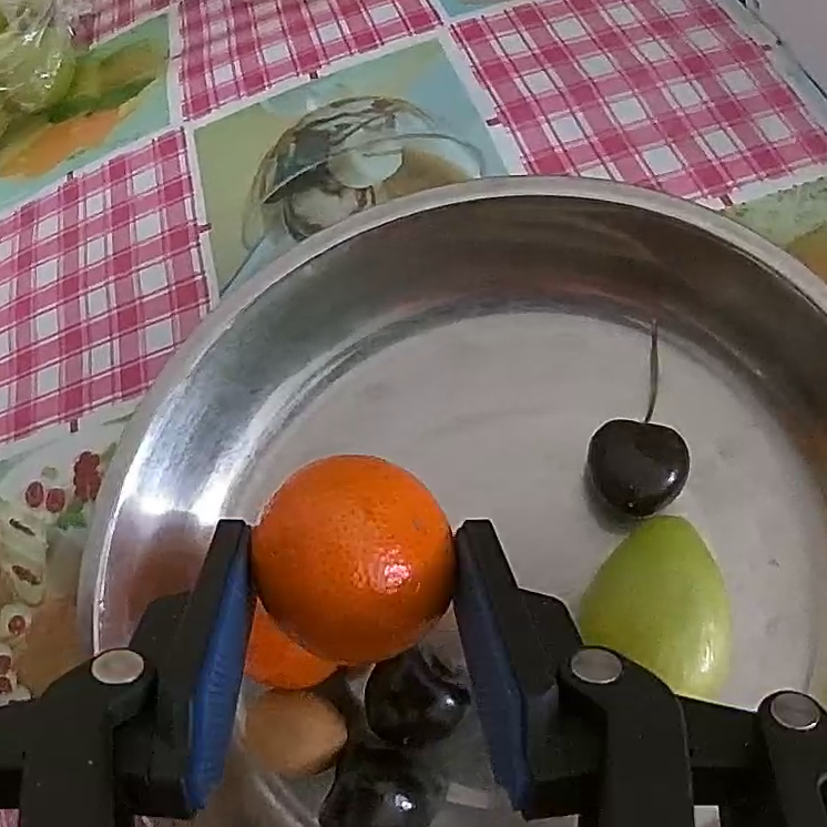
**Question:** Quick check: is the tangerine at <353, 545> less than 3 in wide?
**Answer:** yes

**Question:** Horizontal direction for moving the green fruit at <655, 606> to the tangerine? (left/right)
**Answer:** left

